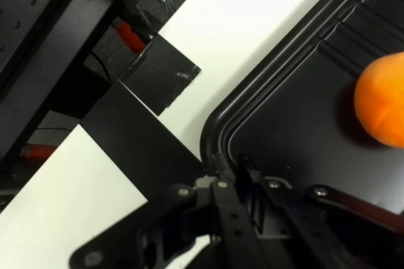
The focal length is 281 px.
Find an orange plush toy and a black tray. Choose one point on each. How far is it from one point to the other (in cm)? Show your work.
Orange plush toy: at (394, 100), depth ≈ 15.1 cm
Black tray: at (277, 124), depth ≈ 19.8 cm
Offset in the image plane ≈ 4.8 cm
Depth offset = 19.8 − 15.1 = 4.7 cm
Distance = √(offset in the image plane² + depth offset²) = √(4.8² + 4.7²) = 6.7 cm
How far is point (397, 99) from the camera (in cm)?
15.0
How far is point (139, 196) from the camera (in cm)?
21.9
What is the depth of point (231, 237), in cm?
8.7
